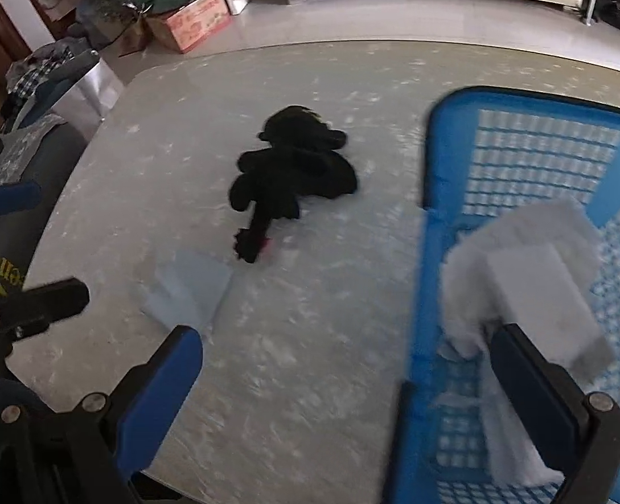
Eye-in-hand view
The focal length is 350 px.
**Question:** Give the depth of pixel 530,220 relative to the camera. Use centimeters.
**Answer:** Depth: 23.9 cm.

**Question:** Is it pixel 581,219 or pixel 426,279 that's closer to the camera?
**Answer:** Pixel 426,279.

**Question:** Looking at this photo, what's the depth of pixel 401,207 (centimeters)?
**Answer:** 31.5 cm or so.

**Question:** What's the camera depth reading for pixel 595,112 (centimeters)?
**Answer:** 15.8 cm or so.

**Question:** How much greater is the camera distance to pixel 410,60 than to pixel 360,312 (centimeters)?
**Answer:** Just about 11.7 cm.

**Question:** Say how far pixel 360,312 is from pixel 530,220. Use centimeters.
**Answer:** 16.0 cm or so.

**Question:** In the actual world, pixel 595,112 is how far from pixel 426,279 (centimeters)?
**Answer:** They're about 17.1 cm apart.

